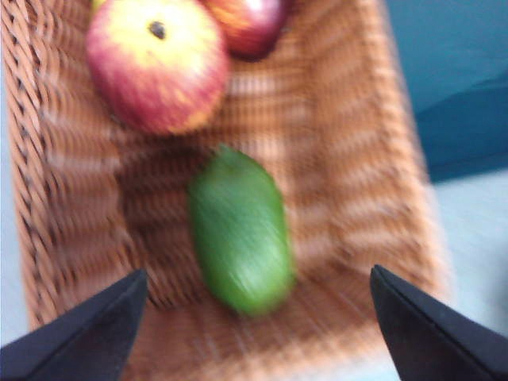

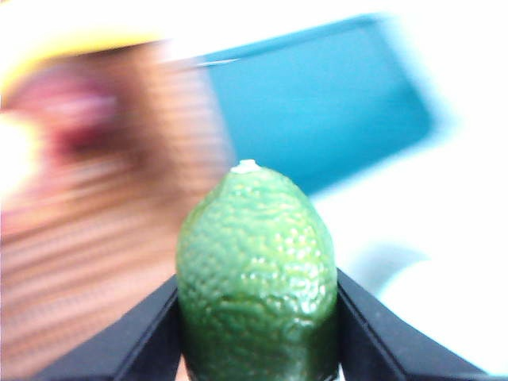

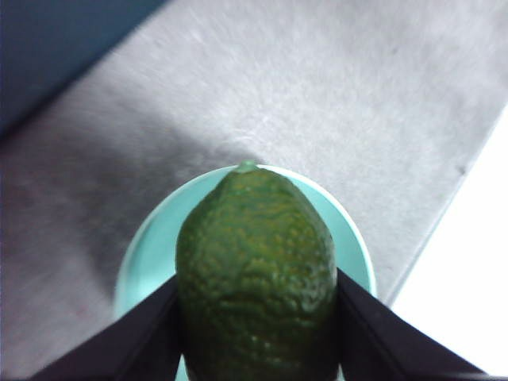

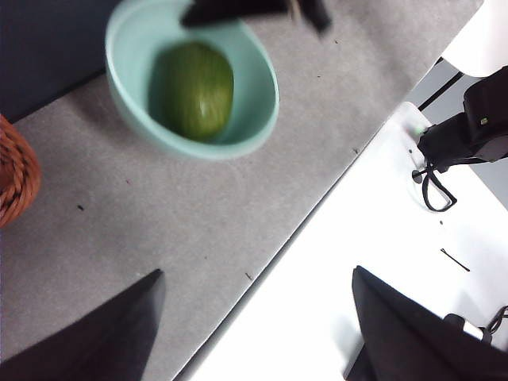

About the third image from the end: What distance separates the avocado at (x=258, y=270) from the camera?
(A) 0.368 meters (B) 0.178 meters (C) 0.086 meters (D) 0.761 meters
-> (C) 0.086 meters
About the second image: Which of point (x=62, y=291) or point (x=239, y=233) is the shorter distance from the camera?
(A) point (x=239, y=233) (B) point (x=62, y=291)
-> (A) point (x=239, y=233)
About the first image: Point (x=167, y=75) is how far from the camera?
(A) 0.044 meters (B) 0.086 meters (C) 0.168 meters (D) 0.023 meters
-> (C) 0.168 meters
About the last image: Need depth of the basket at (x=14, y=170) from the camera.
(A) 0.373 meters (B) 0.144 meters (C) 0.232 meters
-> (C) 0.232 meters
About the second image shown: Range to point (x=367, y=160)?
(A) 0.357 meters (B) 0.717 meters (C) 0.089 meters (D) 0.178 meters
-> (A) 0.357 meters
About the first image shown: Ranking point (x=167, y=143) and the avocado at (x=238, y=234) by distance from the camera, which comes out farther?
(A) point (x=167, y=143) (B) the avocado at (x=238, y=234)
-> (A) point (x=167, y=143)
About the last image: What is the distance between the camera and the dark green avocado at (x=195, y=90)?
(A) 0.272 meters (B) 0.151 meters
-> (A) 0.272 meters
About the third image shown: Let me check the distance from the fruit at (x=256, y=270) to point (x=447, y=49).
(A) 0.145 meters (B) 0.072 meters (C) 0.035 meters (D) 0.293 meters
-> (D) 0.293 meters
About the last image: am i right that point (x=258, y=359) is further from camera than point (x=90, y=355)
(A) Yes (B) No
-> (A) Yes
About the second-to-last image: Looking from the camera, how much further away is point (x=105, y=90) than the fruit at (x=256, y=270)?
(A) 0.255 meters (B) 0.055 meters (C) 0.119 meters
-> (C) 0.119 meters
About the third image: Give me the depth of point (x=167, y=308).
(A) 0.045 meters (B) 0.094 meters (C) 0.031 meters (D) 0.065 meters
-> (B) 0.094 meters
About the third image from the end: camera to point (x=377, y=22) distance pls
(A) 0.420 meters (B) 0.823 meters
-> (A) 0.420 meters
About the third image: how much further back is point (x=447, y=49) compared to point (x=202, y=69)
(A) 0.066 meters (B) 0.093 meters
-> (A) 0.066 meters
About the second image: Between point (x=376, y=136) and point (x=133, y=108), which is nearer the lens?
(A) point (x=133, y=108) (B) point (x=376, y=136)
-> (A) point (x=133, y=108)
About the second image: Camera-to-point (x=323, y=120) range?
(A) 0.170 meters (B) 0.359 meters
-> (B) 0.359 meters
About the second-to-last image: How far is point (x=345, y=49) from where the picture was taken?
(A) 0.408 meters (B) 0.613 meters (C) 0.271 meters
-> (C) 0.271 meters
